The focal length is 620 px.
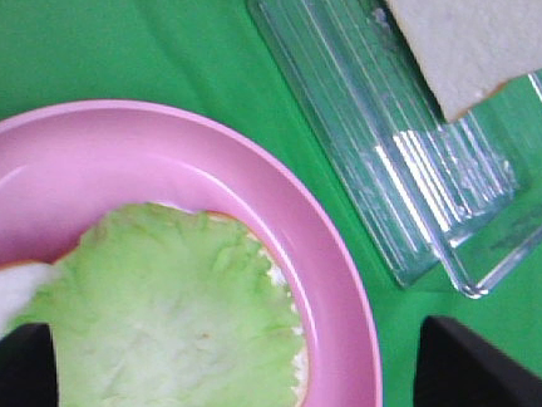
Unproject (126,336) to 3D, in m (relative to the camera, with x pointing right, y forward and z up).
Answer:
(-0.053, 0.222, -0.048)

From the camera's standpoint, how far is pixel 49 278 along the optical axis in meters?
0.214

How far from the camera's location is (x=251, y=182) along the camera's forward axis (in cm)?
27.2

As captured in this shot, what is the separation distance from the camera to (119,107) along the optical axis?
0.232m

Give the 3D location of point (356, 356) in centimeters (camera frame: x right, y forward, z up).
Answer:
(3.8, 28.0, -6.8)

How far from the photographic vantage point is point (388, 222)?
1.108ft

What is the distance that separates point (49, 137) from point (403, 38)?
0.236m

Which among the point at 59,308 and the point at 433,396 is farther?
the point at 59,308

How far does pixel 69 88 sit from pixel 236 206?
3.45 inches

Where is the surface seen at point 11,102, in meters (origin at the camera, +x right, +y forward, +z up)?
(-0.104, 0.244, 0.041)

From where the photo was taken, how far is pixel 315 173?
0.321 metres

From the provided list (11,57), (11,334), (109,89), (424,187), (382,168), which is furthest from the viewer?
(424,187)

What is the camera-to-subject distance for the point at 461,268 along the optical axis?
29.6 centimetres

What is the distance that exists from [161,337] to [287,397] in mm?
61

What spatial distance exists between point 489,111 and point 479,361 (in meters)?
0.335

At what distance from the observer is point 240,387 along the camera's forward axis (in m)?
0.243

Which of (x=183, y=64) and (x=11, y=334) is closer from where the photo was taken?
(x=11, y=334)

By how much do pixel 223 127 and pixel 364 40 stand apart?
0.473 ft

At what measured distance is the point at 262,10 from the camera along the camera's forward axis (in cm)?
32.2

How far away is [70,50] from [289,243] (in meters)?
0.127

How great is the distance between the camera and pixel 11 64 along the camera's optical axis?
0.247 meters

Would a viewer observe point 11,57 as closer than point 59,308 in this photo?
No

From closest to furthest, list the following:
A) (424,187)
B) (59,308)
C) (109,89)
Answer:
(59,308)
(109,89)
(424,187)
